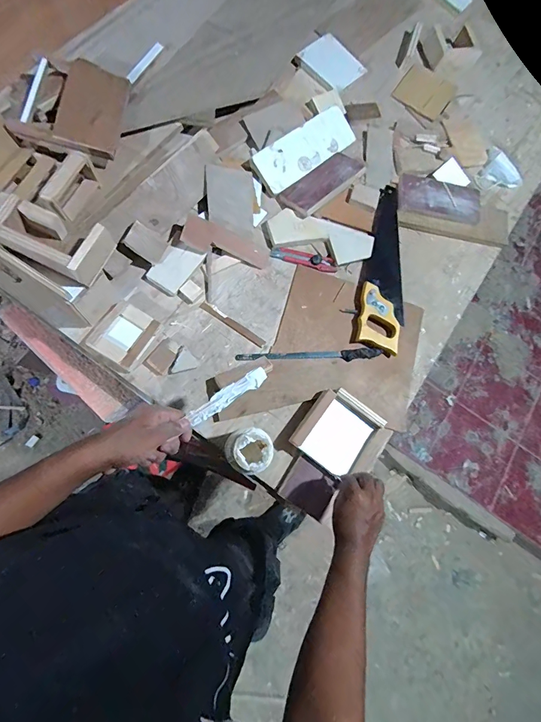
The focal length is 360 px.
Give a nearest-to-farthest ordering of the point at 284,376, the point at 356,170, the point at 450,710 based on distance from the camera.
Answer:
the point at 284,376, the point at 356,170, the point at 450,710

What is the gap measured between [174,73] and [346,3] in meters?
0.579

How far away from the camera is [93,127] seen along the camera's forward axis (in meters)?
0.717

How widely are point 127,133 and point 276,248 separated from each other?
389 mm

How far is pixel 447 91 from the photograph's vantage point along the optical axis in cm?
97.8

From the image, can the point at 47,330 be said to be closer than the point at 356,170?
Yes

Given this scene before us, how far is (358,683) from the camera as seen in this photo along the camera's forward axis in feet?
1.341

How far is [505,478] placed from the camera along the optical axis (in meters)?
1.353

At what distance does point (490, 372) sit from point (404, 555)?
79.3cm

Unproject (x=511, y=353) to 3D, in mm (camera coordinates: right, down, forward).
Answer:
(993, -31, 1489)

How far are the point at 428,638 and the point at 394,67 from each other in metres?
1.854

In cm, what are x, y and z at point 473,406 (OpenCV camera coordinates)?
(79.8, 17.8, 142.3)

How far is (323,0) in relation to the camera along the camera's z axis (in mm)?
975

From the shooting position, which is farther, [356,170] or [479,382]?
[479,382]

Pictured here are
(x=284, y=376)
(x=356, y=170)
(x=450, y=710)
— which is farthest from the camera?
(x=450, y=710)

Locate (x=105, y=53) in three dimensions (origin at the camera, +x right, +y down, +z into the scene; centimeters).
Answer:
(-39.5, -73.7, 86.6)

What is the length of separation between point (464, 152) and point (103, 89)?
0.869 meters

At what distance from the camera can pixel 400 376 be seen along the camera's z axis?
2.583ft

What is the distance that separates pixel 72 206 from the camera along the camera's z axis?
2.283 ft

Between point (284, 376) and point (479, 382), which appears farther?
point (479, 382)

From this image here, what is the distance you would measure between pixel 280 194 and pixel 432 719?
1.742 meters

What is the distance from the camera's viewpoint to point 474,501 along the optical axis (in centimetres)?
135.5

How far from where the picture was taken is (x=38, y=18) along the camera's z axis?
44.24 inches
